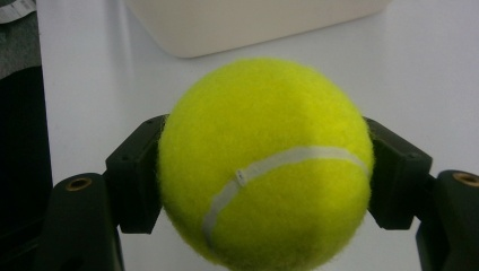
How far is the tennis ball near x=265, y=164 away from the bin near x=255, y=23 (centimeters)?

About 18.6 cm.

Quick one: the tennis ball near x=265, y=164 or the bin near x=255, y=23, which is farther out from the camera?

The bin.

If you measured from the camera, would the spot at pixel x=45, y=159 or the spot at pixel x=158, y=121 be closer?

The spot at pixel x=158, y=121.

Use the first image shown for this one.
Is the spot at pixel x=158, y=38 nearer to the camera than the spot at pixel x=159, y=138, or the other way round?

The spot at pixel x=159, y=138.

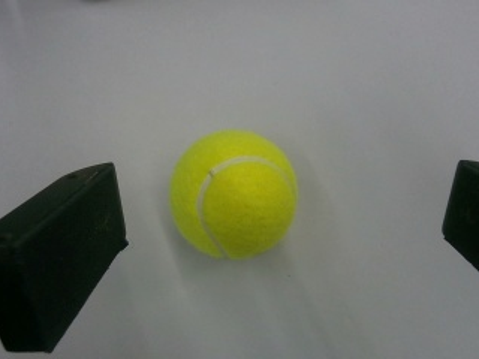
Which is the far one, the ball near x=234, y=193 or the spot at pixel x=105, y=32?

The spot at pixel x=105, y=32.

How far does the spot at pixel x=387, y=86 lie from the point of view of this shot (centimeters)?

About 24.3 cm.

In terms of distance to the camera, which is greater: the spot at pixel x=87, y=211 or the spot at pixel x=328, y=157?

The spot at pixel x=328, y=157.

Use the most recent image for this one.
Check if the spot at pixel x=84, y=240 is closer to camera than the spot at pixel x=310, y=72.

Yes.

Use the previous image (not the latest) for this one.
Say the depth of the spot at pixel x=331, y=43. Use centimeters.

About 25.2 cm.

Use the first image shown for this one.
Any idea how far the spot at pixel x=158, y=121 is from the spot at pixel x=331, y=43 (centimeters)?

About 21.9 cm.

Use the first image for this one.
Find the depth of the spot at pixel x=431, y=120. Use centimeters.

About 23.8 cm.

